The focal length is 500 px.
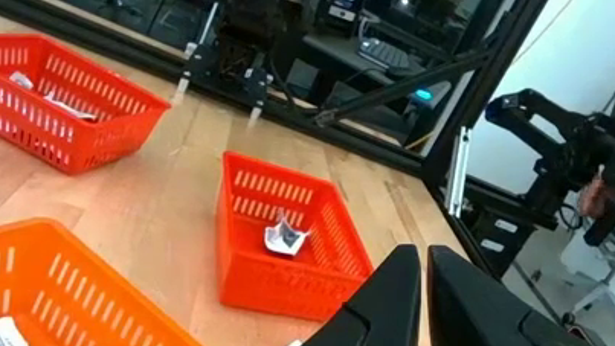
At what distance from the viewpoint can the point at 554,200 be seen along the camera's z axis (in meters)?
0.867

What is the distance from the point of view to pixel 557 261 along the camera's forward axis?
8.371 feet

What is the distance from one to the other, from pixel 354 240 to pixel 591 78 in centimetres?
315.4

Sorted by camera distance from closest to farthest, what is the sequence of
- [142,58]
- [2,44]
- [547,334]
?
[547,334]
[2,44]
[142,58]

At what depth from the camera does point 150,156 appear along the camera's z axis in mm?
519

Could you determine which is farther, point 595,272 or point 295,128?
point 595,272

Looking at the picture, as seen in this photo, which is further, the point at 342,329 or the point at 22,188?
the point at 22,188

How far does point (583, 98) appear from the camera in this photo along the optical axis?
297.4 centimetres

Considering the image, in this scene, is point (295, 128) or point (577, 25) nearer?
point (295, 128)

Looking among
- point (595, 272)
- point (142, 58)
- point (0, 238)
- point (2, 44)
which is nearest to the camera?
point (0, 238)

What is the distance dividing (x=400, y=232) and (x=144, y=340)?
412mm

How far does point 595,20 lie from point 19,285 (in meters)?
3.367

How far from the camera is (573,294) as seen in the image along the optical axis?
2.438 m

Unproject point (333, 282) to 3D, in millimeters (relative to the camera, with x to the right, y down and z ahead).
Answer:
(20, 82, 368)

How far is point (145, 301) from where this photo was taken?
24.7 cm

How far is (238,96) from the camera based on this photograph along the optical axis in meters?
0.750

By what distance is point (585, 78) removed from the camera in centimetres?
295.1

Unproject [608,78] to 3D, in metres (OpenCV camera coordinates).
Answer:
(1.890, -0.598, 2.907)

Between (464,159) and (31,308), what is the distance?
2.102ft

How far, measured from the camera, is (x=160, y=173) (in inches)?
19.53

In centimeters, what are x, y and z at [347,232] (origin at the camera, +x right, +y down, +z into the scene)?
(3.5, 5.1, 42.0)

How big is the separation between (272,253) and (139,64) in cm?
44.6

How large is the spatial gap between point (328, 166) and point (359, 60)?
659mm
